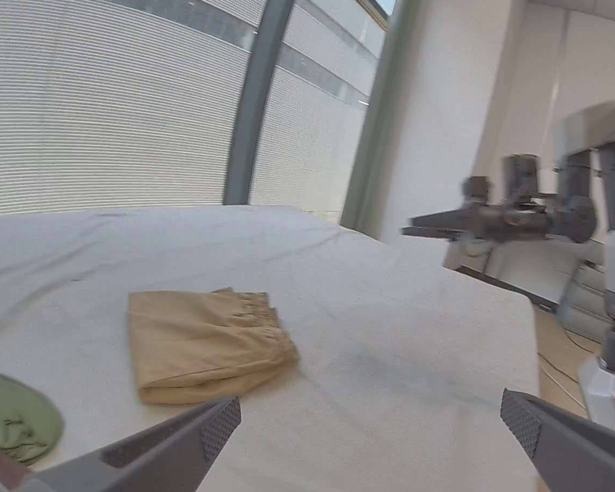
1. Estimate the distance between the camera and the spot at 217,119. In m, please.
Somewhere near 1.43 m.
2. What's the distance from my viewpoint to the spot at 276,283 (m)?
It's about 0.71 m away.
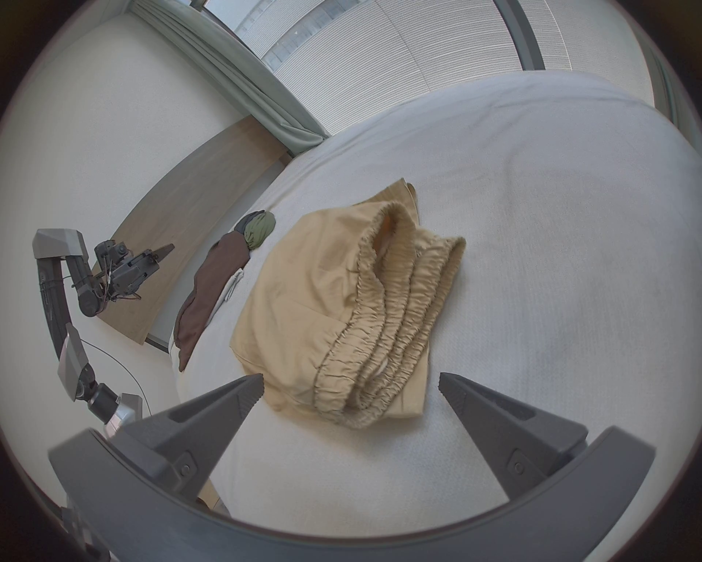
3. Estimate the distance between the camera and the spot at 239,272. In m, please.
Somewhere near 0.43 m.
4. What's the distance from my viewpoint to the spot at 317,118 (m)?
It's about 1.01 m away.
